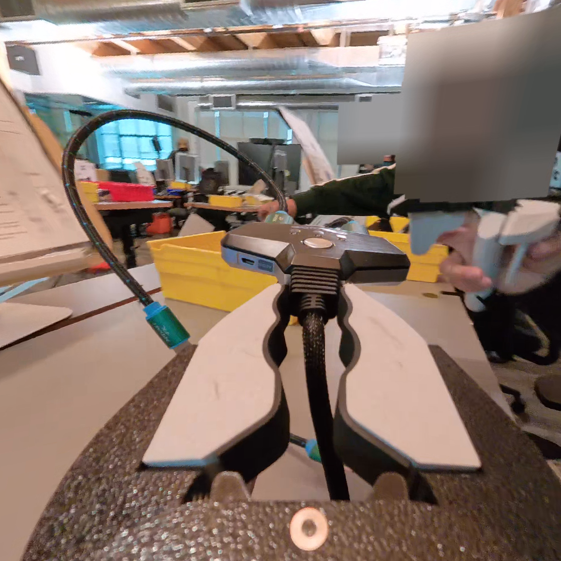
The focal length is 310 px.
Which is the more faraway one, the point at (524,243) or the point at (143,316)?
the point at (143,316)

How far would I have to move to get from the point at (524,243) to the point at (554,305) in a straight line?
14.9 cm

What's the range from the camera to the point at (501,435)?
5.9 cm

